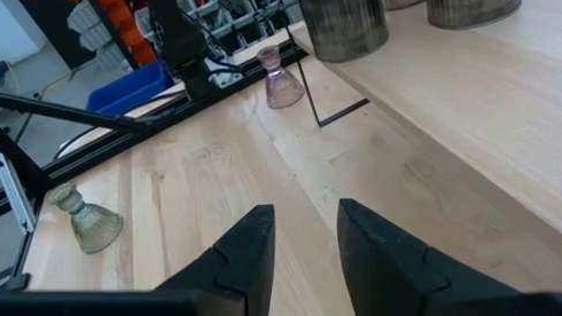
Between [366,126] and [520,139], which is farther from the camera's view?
[366,126]

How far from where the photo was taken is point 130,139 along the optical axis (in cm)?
71.3

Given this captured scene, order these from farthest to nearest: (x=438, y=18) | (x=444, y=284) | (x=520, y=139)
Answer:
(x=438, y=18)
(x=520, y=139)
(x=444, y=284)

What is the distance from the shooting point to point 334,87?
61.8 centimetres

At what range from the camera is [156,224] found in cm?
51.3

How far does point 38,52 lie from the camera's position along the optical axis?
4703 millimetres

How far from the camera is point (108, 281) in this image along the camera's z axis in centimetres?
46.3

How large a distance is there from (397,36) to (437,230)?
0.191m

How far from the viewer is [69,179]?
0.709 metres

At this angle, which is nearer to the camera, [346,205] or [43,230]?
[346,205]

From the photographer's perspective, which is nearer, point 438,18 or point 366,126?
point 438,18

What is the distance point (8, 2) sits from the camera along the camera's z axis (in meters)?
4.019

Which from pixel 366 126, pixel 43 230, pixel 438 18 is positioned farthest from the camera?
pixel 43 230

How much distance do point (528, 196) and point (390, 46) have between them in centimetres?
20.5

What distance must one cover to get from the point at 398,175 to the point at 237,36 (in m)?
2.317

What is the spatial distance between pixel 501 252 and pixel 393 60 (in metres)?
0.190

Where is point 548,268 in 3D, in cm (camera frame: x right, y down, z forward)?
(21.2, 8.8, 30.0)

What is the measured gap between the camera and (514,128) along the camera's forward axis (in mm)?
222

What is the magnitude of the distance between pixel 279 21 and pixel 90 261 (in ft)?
7.709

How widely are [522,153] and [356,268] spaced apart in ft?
0.548

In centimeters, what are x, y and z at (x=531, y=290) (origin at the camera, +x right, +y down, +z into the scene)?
(19.4, 10.3, 29.3)

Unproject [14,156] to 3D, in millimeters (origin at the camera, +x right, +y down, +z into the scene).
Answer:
(-487, -3, 656)

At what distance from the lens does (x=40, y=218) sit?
0.639m
